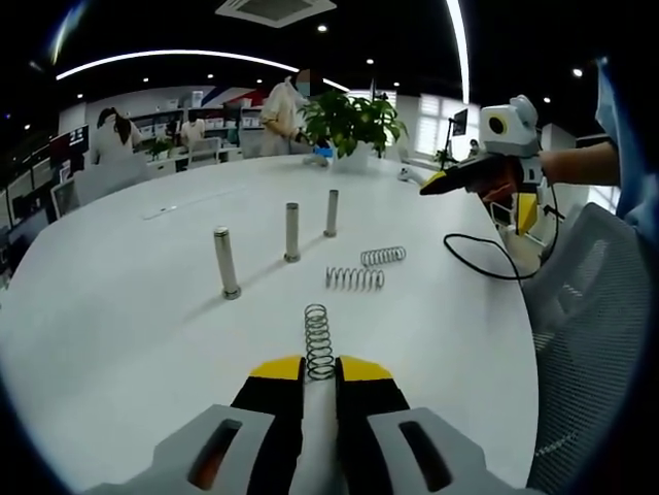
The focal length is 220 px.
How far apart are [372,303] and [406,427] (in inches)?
4.84

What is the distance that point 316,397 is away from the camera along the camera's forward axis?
0.101m

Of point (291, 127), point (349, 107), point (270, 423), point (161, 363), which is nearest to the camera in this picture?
point (270, 423)

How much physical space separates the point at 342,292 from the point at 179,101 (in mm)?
6005

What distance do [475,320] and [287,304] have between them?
165mm

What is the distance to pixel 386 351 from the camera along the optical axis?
131mm

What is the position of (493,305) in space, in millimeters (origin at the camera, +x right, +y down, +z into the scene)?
(176, 51, 170)

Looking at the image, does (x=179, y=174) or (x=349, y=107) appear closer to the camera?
(x=349, y=107)

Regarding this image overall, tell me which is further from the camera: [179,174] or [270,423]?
[179,174]

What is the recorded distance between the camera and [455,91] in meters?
3.212

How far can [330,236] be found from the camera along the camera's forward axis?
274 mm

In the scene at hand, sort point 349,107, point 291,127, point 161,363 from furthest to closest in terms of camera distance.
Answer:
point 291,127 > point 349,107 > point 161,363

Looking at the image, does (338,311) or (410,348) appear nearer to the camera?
(410,348)

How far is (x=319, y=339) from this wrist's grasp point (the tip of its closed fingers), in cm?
2.3

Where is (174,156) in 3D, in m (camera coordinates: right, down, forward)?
(-2.230, -1.492, 2.438)

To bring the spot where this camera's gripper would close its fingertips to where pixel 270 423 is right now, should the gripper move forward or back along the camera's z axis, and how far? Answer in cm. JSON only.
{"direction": "back", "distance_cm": 6.7}

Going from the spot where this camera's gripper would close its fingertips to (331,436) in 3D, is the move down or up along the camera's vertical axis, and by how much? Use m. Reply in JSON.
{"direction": "down", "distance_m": 0.031}

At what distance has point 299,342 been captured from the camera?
13.4cm

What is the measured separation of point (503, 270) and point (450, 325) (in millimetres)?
175

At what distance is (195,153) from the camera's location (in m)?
2.288

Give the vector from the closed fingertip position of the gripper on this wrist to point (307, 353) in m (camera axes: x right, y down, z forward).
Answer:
(-0.014, 0.002, 0.011)

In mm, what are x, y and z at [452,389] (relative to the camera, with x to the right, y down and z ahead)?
(82, 84, 101)

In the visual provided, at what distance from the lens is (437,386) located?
10.5cm

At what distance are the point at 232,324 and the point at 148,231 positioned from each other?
256mm

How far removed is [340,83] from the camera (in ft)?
14.427

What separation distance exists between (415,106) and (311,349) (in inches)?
233.36

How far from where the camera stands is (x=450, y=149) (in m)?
2.220
